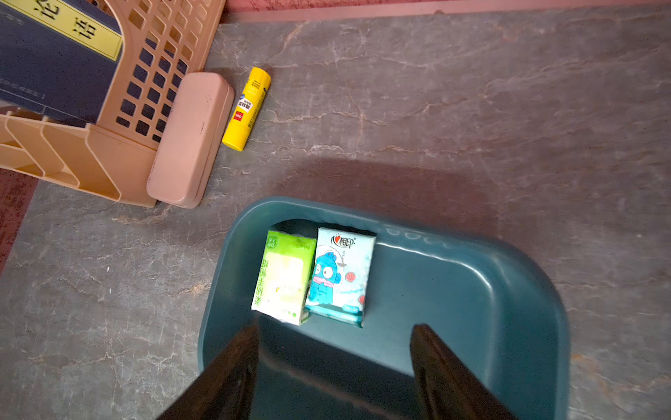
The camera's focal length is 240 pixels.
Can I get the width of the flat pink case in centimeters? A rough figure will do. Say it as you would aloud.
Seven centimetres.
Looking at this picture, how long is the flat pink case in centimeters? A rough figure will do. Say it as you would aloud.
Sixteen centimetres.
What distance is the navy book from the camera at in centimeters? A rough figure will do. Say it as you would aloud.
Twenty-six centimetres.
The yellow tube and the light green pack: which one is nearer to the camera?
The light green pack.
